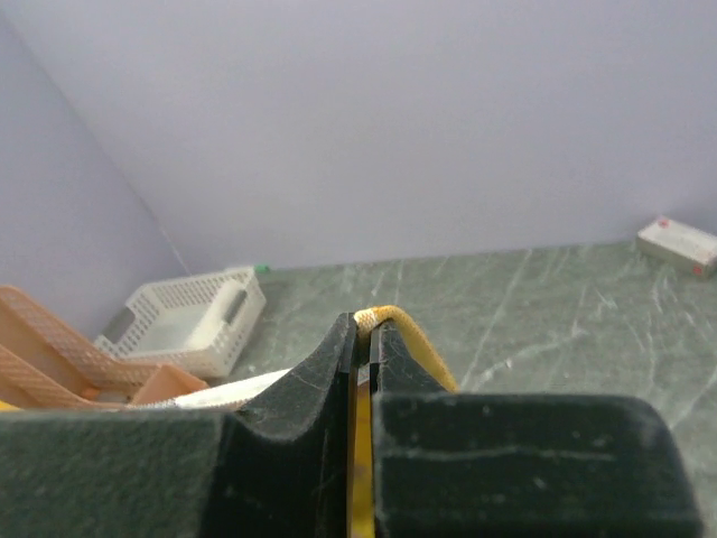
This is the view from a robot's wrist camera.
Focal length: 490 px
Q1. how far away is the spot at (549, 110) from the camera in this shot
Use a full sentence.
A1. From the viewpoint of this photo, the spot at (549, 110) is 67.7 cm away.

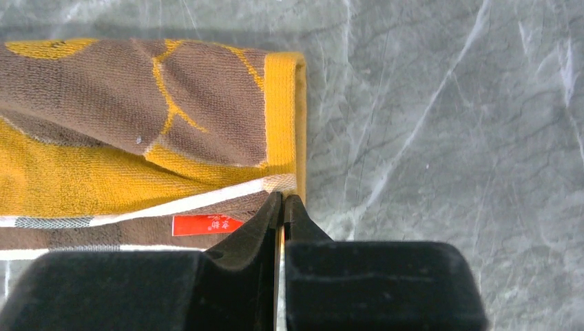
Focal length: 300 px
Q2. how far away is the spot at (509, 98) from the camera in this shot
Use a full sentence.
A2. From the viewpoint of this photo, the spot at (509, 98) is 15.2 cm away.

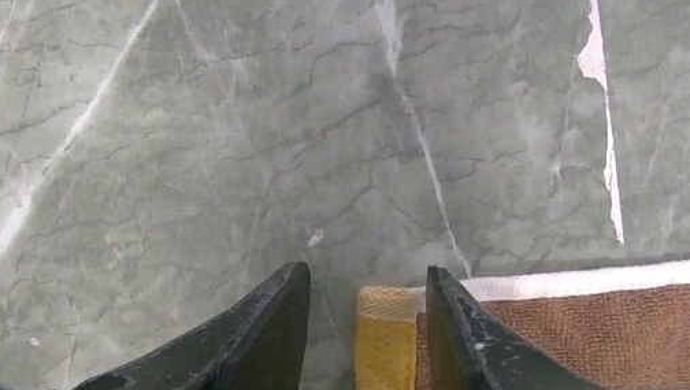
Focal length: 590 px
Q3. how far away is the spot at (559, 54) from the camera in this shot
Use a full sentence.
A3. From the viewpoint of this photo, the spot at (559, 54) is 16.1 cm away.

